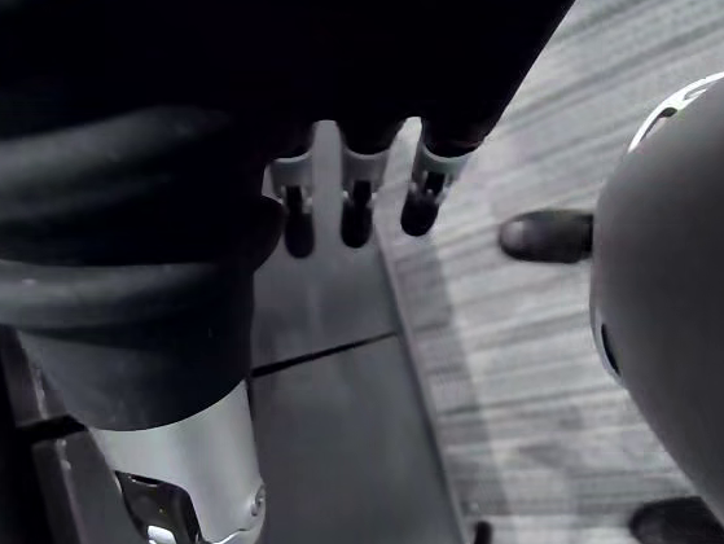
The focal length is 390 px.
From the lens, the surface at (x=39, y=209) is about 50 mm away.
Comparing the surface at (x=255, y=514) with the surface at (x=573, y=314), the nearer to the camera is the surface at (x=255, y=514).
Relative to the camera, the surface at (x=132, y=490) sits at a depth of 101 mm.
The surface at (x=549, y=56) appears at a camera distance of 584 mm.
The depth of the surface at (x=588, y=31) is 563 mm.
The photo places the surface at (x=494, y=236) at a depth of 611 mm.
